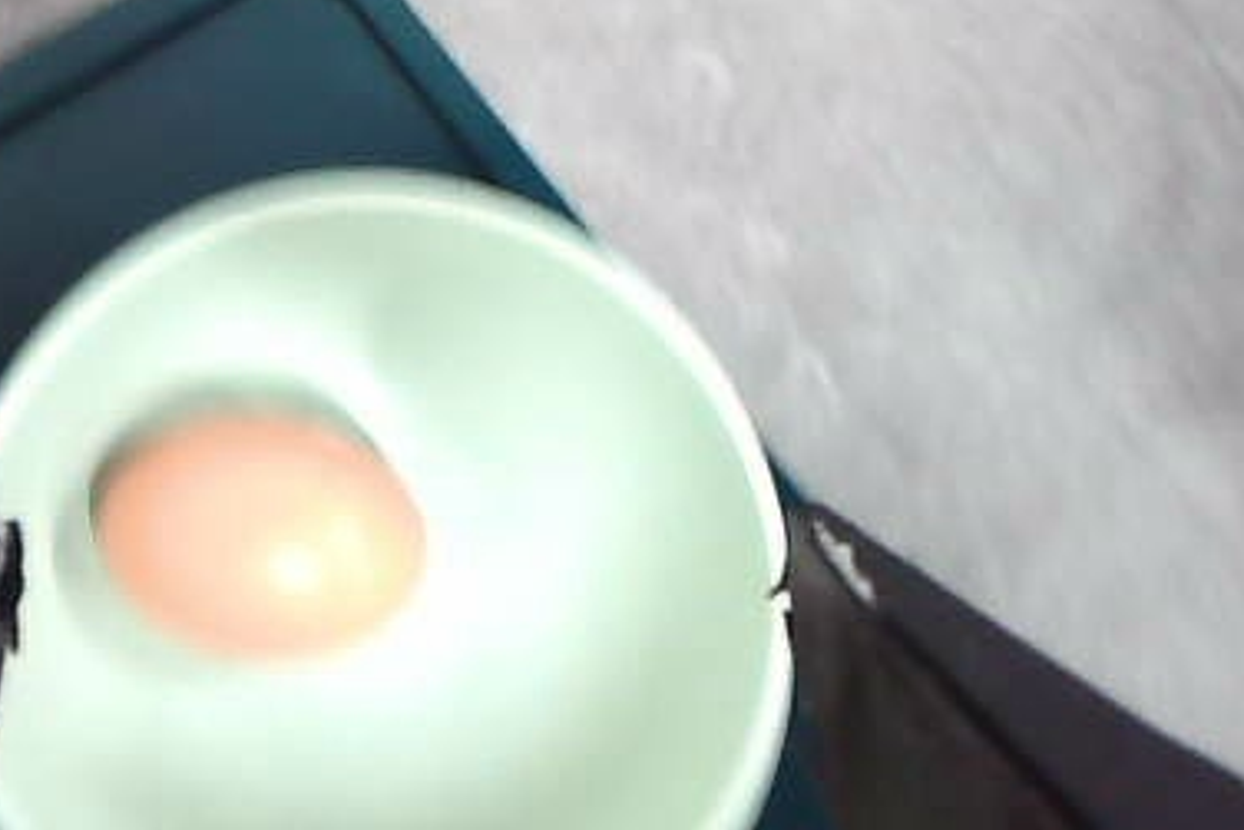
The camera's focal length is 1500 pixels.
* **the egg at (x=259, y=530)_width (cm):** 6.1
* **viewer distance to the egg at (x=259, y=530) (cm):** 28.1
